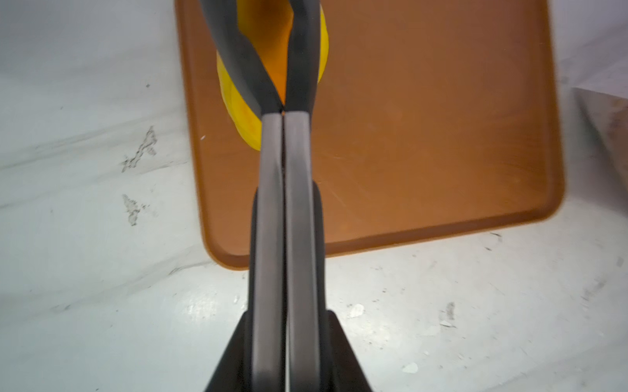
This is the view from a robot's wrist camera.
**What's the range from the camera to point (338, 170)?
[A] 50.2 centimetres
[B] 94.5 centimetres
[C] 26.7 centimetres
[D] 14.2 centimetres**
C

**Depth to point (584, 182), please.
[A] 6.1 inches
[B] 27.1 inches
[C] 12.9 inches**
C

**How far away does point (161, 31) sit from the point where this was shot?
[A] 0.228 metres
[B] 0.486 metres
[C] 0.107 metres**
A

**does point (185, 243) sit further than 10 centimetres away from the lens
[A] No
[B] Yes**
B

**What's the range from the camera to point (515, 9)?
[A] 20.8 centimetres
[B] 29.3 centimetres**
B

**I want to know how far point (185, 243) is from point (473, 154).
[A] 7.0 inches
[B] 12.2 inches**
B

